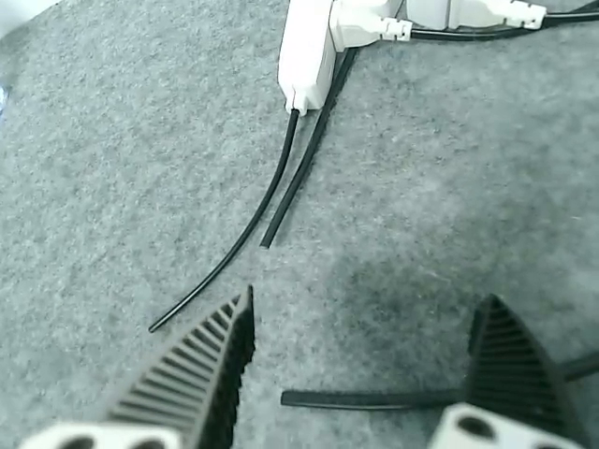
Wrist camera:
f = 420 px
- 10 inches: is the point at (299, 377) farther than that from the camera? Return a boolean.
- false
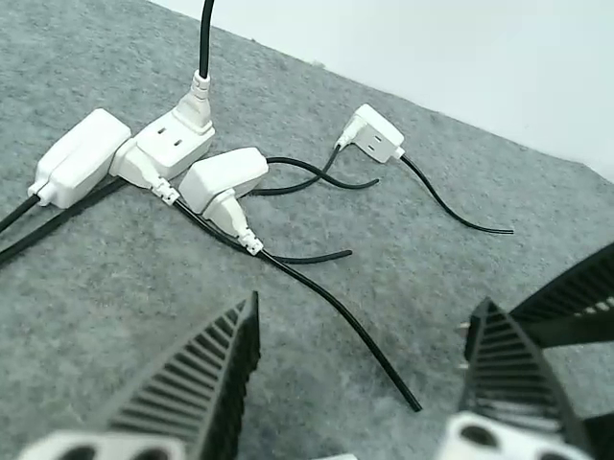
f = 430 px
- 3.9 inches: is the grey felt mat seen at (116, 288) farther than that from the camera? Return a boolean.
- true
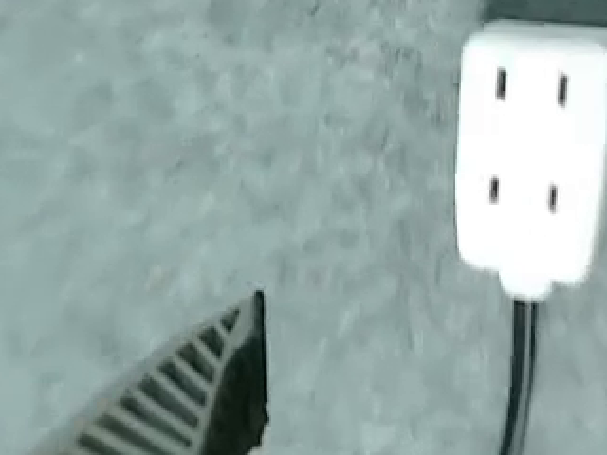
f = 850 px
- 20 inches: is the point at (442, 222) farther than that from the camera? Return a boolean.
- false
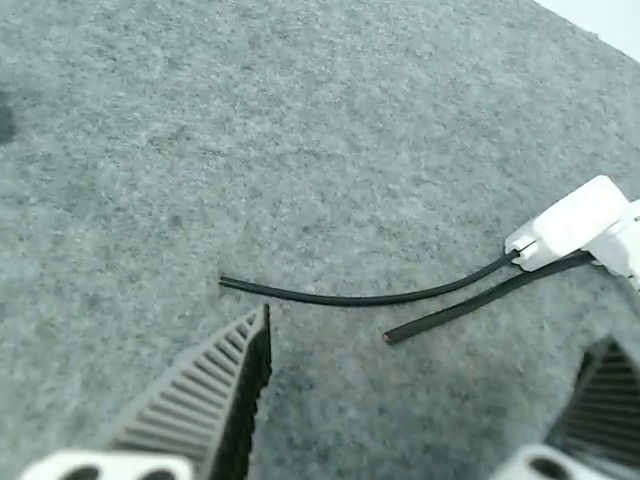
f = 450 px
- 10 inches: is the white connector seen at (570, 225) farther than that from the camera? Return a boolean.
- false
